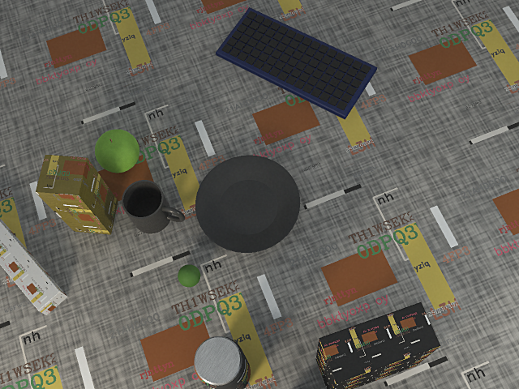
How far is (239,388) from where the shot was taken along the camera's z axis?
3.372ft

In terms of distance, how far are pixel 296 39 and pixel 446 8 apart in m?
0.322

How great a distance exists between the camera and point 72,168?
103.1 cm

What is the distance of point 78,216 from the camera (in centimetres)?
111.0

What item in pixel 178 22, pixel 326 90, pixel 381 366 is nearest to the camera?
pixel 381 366

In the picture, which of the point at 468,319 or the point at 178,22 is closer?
the point at 468,319

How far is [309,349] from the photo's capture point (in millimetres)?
1088

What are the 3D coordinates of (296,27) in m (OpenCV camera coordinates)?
(0.077, -0.349, 1.340)

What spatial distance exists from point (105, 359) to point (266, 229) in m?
0.359

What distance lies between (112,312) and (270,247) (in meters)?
0.302

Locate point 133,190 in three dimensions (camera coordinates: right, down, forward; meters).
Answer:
(-0.226, -0.008, 1.153)

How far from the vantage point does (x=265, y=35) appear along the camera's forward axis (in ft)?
4.332

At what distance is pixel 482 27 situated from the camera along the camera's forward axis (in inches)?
51.67

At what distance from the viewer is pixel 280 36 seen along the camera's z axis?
1.314m

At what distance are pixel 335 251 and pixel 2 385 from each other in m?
0.616

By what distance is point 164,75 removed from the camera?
4.311 ft

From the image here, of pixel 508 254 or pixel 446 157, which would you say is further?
pixel 446 157
